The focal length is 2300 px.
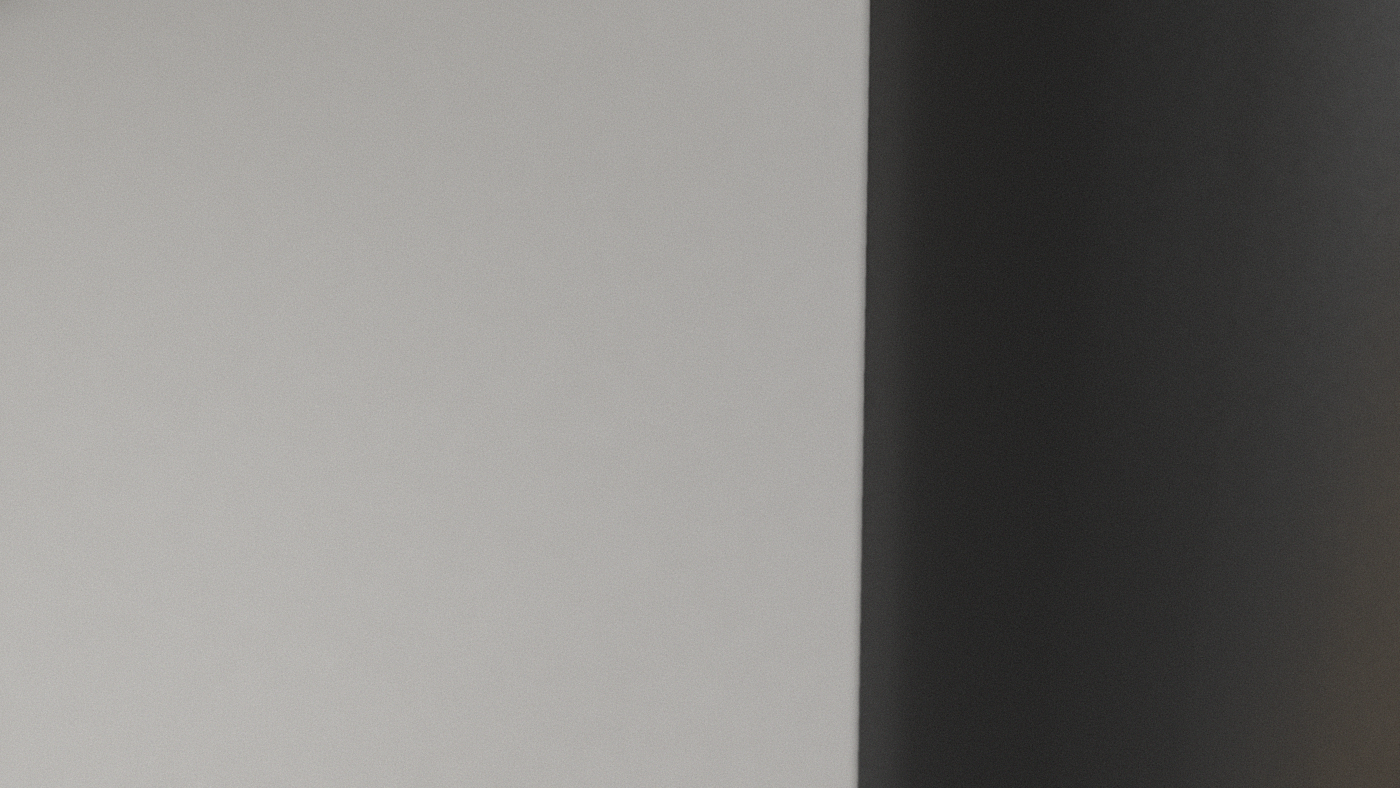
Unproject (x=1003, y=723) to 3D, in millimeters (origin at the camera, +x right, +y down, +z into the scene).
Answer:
(28, 31, 215)

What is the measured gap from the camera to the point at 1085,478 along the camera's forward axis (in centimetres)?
19.5

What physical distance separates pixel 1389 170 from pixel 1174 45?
20 mm

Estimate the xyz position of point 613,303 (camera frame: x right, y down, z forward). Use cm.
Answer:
(-9.3, -9.7, 246.1)

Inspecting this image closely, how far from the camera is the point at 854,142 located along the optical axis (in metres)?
2.75

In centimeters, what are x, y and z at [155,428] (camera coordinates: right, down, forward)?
(-53.8, 3.4, 227.3)

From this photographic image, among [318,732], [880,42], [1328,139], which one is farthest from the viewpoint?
[318,732]

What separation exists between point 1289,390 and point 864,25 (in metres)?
2.85

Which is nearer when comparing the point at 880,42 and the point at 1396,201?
the point at 1396,201

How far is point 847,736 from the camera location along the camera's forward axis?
193.6cm

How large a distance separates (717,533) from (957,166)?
196.7 cm

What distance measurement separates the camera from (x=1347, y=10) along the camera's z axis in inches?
6.56

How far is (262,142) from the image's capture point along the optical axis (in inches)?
107.46

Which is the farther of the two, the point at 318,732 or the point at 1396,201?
the point at 318,732

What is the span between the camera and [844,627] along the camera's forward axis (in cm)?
204.7

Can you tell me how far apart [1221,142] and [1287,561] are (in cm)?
4.1

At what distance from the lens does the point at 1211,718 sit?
0.672 ft

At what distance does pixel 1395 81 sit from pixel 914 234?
0.04 metres

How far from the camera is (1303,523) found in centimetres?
19.3

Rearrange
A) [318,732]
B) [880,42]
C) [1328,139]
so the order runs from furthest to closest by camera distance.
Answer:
[318,732]
[880,42]
[1328,139]

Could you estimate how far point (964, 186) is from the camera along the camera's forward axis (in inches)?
7.45

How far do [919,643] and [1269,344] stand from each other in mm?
52
